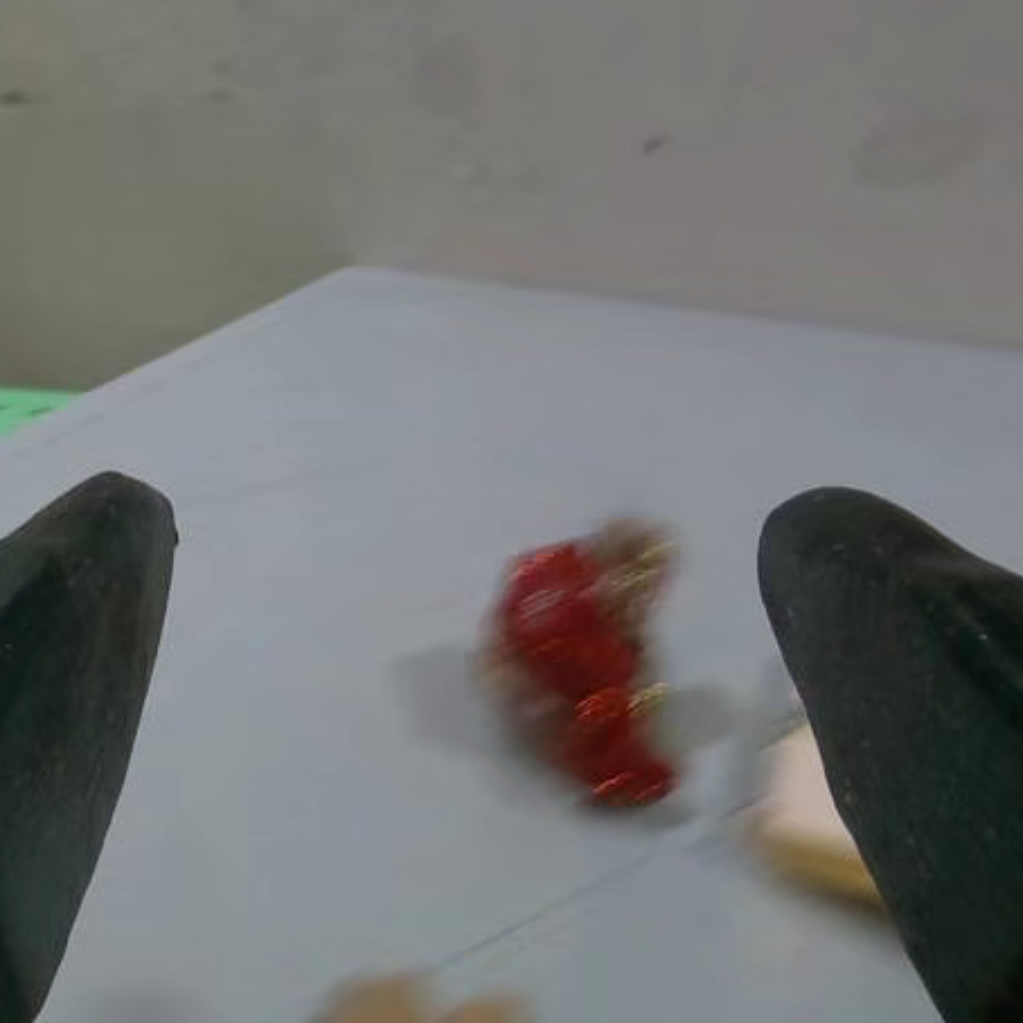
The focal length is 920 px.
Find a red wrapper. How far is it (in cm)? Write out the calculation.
Position in the image: (584, 665)
Edge pixels: (577, 540), (585, 801)
Apparent span = √((585 - 577)² + (801 - 540)²) = 261 px
True span ≈ 6.9 cm
Depth = focal length · true span / apparent span = 920 · 6.9 / 261 = 24.3 cm
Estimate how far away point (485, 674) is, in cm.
28.2
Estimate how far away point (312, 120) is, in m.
0.804
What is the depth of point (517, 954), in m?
0.197
